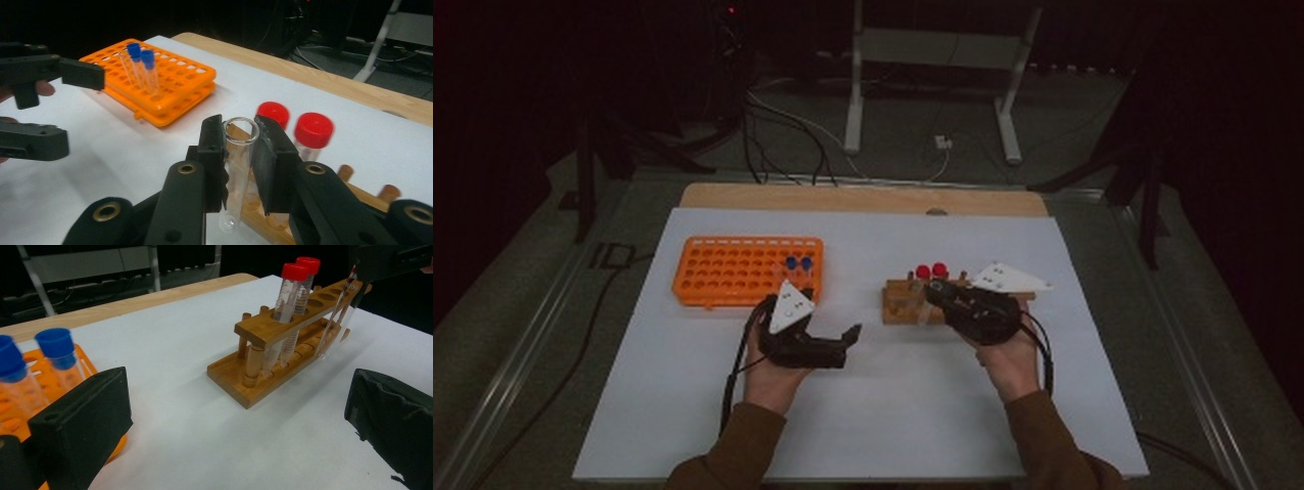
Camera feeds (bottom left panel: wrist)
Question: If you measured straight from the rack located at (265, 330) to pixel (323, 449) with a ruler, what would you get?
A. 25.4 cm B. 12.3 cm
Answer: B

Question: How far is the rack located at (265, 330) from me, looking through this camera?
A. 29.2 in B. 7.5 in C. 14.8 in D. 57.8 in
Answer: B

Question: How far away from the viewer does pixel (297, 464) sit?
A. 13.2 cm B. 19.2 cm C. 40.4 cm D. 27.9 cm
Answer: B

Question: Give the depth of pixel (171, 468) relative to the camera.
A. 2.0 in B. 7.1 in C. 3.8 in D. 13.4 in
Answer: B

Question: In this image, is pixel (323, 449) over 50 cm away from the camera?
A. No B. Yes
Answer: A

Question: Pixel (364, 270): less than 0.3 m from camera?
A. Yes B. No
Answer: A

